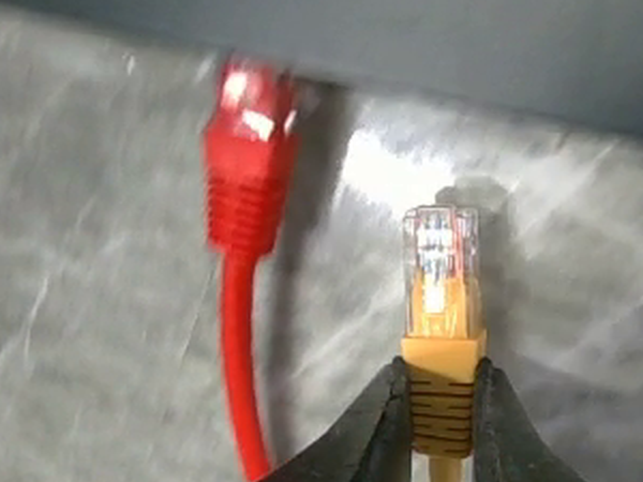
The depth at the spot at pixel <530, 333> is 14.7 centimeters.
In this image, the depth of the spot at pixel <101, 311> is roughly 18.5 centimeters.
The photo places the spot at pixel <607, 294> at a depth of 14.0 centimeters.
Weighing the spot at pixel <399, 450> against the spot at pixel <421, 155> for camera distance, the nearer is the spot at pixel <399, 450>.
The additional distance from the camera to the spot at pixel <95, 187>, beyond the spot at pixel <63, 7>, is 3.8 centimeters.
